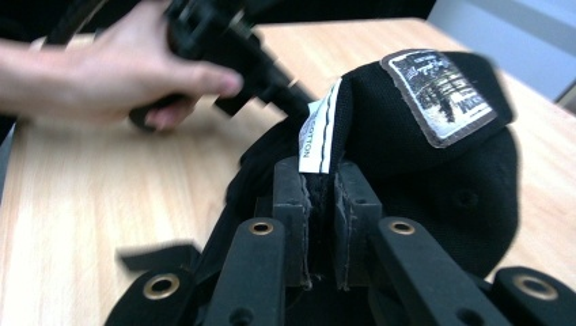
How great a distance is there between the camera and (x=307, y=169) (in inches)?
3.63

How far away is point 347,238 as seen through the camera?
0.077 meters

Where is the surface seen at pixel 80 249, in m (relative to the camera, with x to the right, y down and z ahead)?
(-0.127, 0.053, 0.180)

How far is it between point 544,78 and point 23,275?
151.3 cm

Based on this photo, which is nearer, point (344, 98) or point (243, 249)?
point (243, 249)

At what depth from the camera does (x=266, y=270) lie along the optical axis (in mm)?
55

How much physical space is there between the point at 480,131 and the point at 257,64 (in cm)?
13.2

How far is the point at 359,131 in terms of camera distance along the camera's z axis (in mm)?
101

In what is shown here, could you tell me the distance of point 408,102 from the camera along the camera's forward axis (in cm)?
9.1

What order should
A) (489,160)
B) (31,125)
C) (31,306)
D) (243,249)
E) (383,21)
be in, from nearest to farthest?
(243,249), (489,160), (31,306), (31,125), (383,21)

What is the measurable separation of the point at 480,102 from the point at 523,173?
260 millimetres

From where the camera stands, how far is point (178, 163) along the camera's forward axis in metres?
0.236

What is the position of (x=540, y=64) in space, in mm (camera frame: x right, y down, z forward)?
(952, -370, 1105)

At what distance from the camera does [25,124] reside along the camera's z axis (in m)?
0.242

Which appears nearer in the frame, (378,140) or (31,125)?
(378,140)

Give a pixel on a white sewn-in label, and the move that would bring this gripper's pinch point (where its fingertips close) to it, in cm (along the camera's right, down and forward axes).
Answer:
(317,133), offset (0.1, -1.6, -1.8)

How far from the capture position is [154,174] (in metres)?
0.226

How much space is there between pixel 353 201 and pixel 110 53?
7.05 inches
